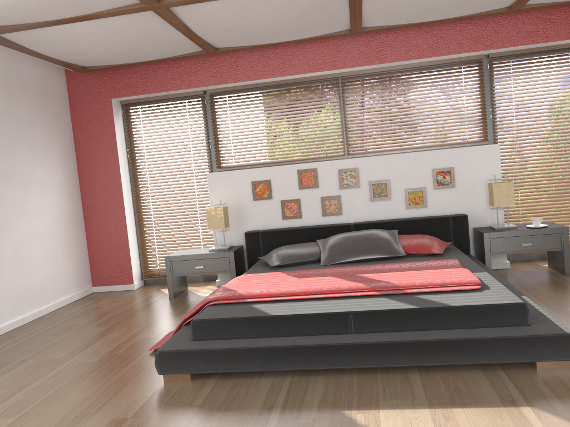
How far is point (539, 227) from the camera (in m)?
4.404
